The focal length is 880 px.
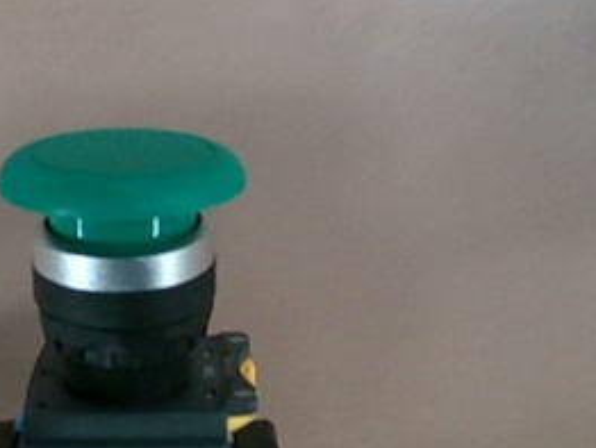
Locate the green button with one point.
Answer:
(121, 258)

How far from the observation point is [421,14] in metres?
0.293

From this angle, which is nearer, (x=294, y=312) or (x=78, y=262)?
(x=78, y=262)

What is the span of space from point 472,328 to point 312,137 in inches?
3.39

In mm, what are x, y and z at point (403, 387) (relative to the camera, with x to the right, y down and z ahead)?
(36, 56, 320)

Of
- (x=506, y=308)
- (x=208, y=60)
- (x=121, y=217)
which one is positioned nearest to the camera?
(x=121, y=217)

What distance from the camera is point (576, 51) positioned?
29.8cm

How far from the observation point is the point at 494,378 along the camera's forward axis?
32.1cm

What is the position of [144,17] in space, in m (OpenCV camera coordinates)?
(-0.052, -0.070, 0.290)

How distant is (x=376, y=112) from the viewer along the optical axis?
0.982 ft

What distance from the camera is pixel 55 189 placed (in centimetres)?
13.2

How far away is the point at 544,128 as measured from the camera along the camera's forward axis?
303 mm

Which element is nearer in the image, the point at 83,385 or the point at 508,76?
the point at 83,385

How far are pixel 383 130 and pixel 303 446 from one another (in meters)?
0.116

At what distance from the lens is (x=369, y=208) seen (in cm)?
30.6

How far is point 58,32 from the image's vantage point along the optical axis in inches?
11.40

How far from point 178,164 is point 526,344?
0.683ft
